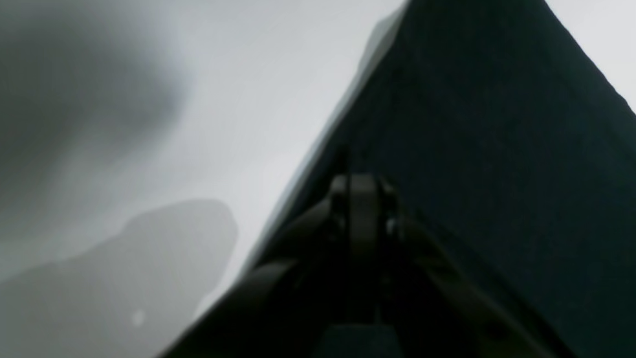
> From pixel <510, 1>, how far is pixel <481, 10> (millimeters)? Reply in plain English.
The distance separating pixel <510, 1> and pixel <481, 10> is roughly 30 mm.
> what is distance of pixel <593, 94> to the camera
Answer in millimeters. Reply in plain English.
Pixel <593, 94> has a depth from the camera of 245 mm.
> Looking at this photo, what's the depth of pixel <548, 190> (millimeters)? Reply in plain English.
The image puts pixel <548, 190> at a depth of 230 mm.
